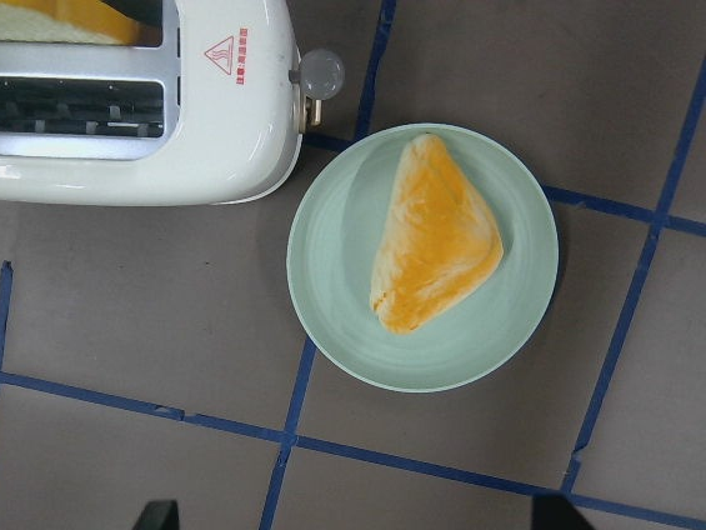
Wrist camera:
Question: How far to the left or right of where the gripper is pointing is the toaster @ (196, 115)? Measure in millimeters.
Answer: left: 66

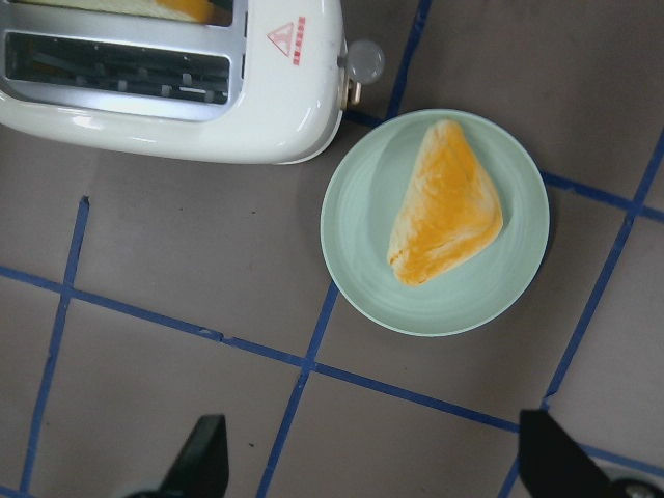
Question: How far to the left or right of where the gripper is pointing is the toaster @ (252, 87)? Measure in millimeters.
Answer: left: 59

